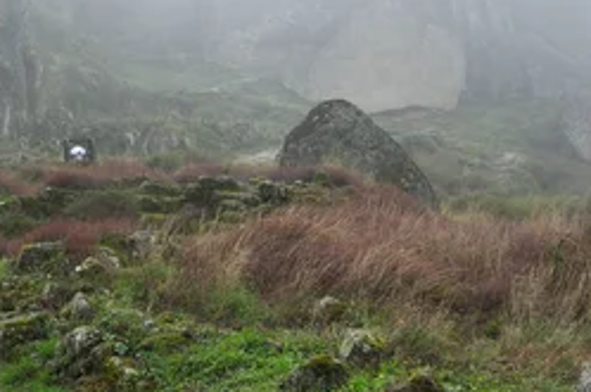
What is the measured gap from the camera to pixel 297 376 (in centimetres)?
838

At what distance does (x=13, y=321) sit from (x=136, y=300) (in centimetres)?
200

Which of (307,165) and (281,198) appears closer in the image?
(281,198)

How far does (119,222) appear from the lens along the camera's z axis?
19561mm

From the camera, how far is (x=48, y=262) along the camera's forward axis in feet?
50.3

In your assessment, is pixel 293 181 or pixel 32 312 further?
pixel 293 181

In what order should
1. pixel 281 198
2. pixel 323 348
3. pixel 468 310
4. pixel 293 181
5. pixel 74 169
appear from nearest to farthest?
1. pixel 323 348
2. pixel 468 310
3. pixel 281 198
4. pixel 293 181
5. pixel 74 169

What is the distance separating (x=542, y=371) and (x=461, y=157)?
228ft

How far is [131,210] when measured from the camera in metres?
22.5

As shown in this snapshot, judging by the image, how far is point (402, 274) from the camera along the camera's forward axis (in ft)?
39.4

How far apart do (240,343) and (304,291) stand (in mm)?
2181

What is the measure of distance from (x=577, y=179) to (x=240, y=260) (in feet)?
247

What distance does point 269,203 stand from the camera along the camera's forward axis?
2194 cm

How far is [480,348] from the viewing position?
9400mm

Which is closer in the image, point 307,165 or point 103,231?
point 103,231

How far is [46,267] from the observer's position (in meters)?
15.1

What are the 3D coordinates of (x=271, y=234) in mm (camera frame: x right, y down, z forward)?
(-424, 607, 14093)

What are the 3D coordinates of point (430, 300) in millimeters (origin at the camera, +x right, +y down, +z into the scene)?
(1677, 1303, 11506)

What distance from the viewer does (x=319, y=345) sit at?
955 cm

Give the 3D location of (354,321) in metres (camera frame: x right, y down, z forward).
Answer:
(0.67, 1.50, 10.74)

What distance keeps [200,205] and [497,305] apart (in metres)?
12.1

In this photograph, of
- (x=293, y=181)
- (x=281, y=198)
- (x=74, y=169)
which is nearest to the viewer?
(x=281, y=198)

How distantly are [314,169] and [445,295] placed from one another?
17888mm
